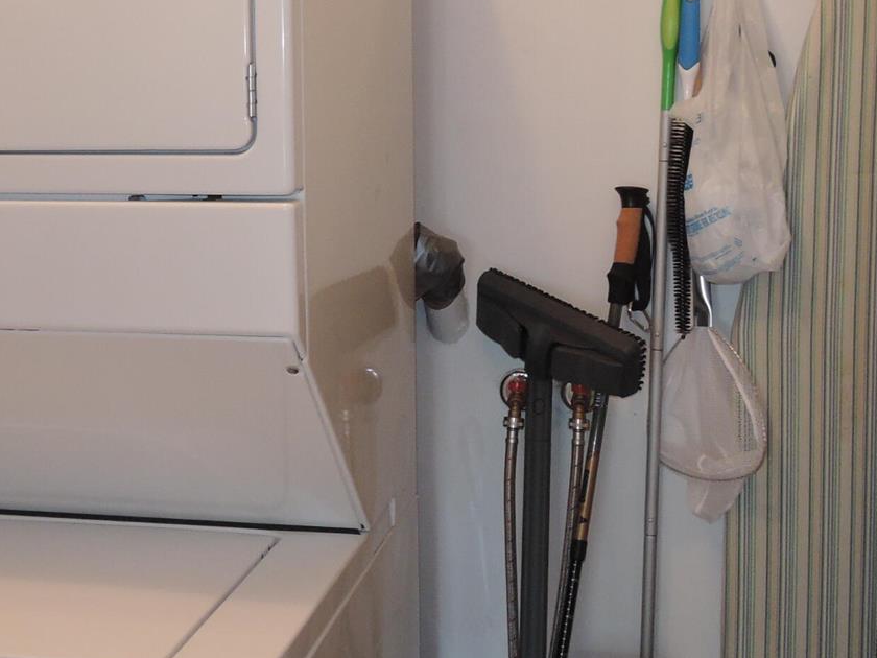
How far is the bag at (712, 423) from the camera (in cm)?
213.5
